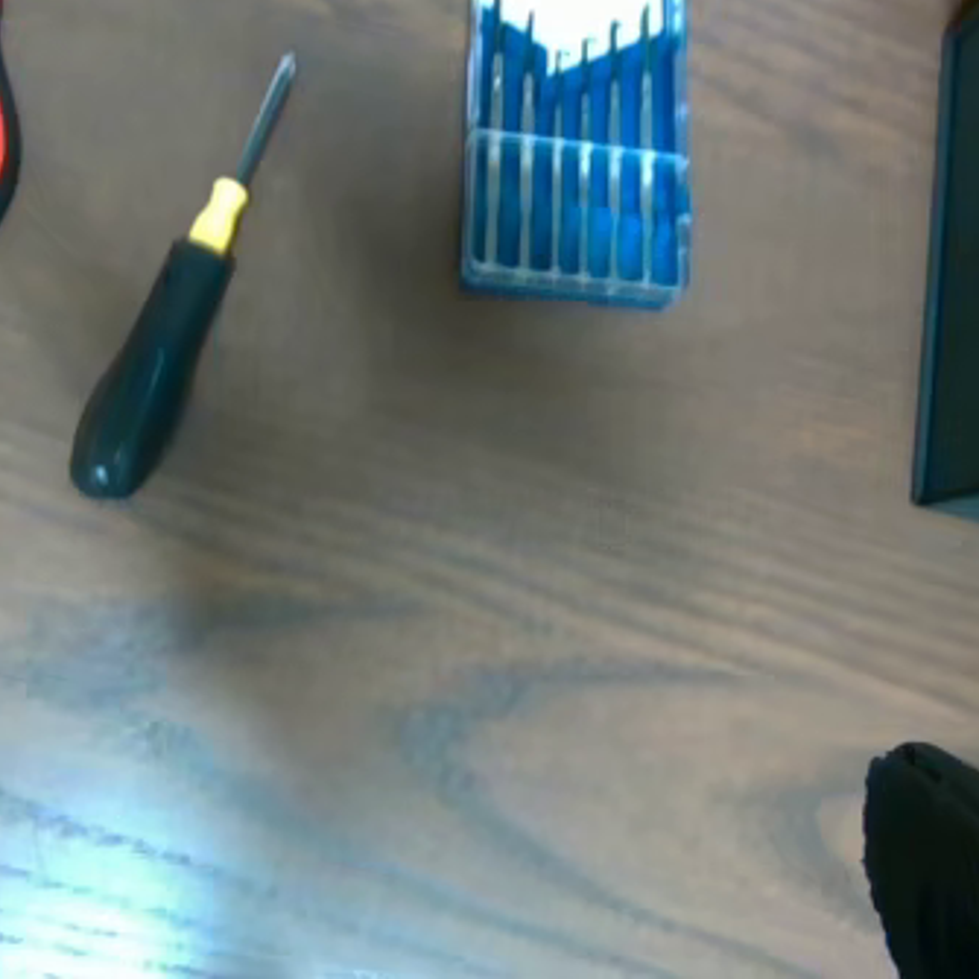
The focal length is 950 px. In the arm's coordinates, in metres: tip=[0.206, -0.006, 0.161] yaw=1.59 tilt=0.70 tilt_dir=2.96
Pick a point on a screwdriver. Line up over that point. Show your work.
Screwdriver: pixel (138, 404)
Going straight down, the gripper lands at: (302, 715)
Error right in the picture ≈ -0.048 m
Error up in the picture ≈ 0.083 m
Picture right, in the arm's axes = (cos(yaw), sin(yaw)) = (cos(1.59), sin(1.59)) = (-0.019, 1.000)
Picture up, in the arm's axes = (-sin(yaw), cos(yaw)) = (-1.000, -0.019)
Move = error right * picture right + error up * picture up = -0.048 * (-0.019, 1.000) + 0.083 * (-1.000, -0.019) = (-0.082, -0.050) m
Goal = tip + move = (0.206, -0.006) + (-0.082, -0.050) = (0.124, -0.056) m
Length of the move = sqrt((-0.082)^2 + (-0.050)^2) = 0.096 m
Lined up already (within 0.02 m)? 0.096 >= 0.02, so no
